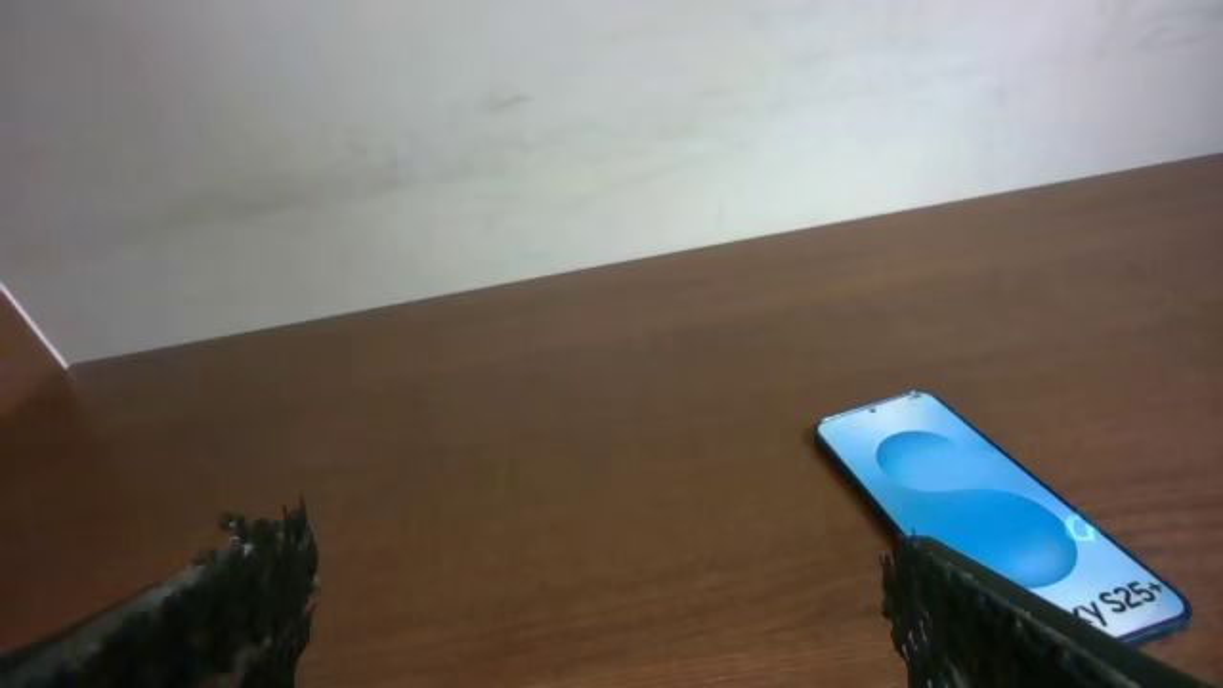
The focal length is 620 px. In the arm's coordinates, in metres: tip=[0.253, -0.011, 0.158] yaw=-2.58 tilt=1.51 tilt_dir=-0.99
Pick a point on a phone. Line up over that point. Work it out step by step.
Phone: at (952, 494)
Where the gripper would land: below the image
Error right in the image ≈ 0.137 m
Error up in the image ≈ 0.157 m
Image right, in the arm's axes = (cos(yaw), sin(yaw)) = (cos(-2.58), sin(-2.58)) = (-0.846, -0.533)
Image up, in the arm's axes = (-sin(yaw), cos(yaw)) = (0.533, -0.846)
Move = error right · image right + error up · image up = 0.137 · (-0.846, -0.533) + 0.157 · (0.533, -0.846) = (-0.032, -0.206) m
New position = tip + move = (0.253, -0.011) + (-0.032, -0.206) = (0.221, -0.217) m
Length of the move = √((-0.032)² + (-0.206)²) = 0.208 m
Lined up before moving (within 0.02 m)? 0.208 ≥ 0.02, so no
